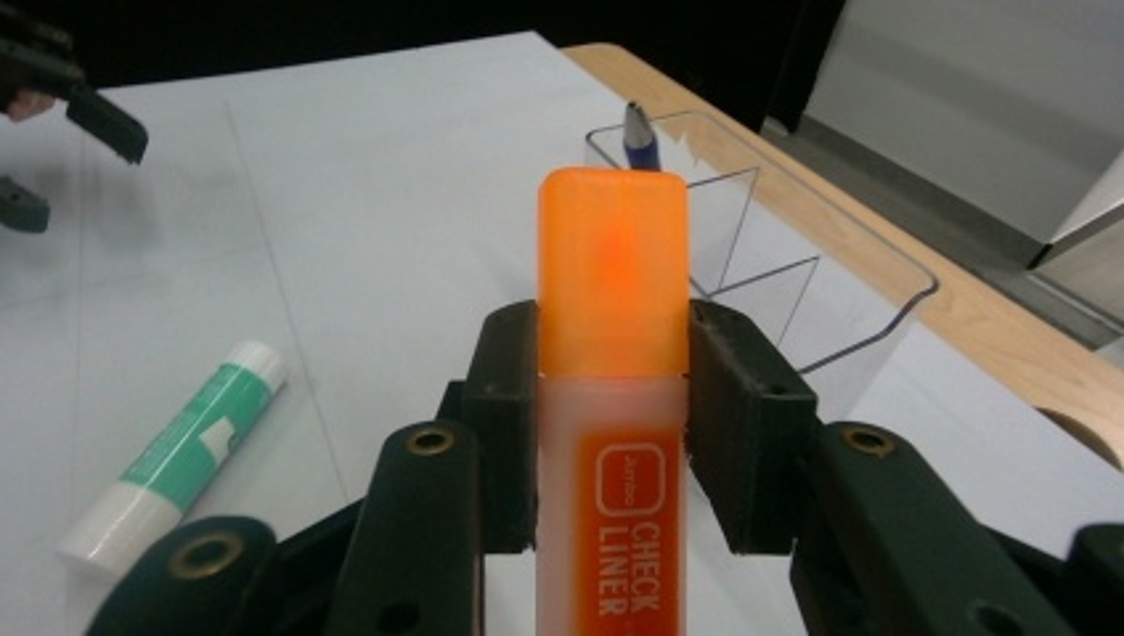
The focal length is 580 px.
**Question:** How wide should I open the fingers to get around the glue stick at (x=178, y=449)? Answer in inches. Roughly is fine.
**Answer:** 1

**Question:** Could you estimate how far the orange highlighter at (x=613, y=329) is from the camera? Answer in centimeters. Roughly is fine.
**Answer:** 10

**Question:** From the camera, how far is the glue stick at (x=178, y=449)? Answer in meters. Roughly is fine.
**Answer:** 0.21

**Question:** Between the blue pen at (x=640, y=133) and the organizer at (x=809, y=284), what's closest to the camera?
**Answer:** blue pen

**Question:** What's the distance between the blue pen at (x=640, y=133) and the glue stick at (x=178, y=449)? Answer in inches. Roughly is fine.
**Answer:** 8

